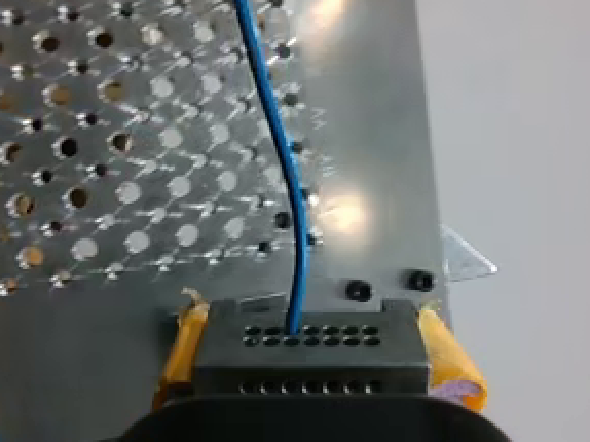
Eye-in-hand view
The range from the camera to the spot at (356, 11) is 26.6 cm.
The range from the camera to the spot at (393, 216) is 27.3 cm.
The range from the camera to the spot at (220, 173) is 25.5 cm.
The range from the camera to the spot at (62, 200) is 24.2 cm.
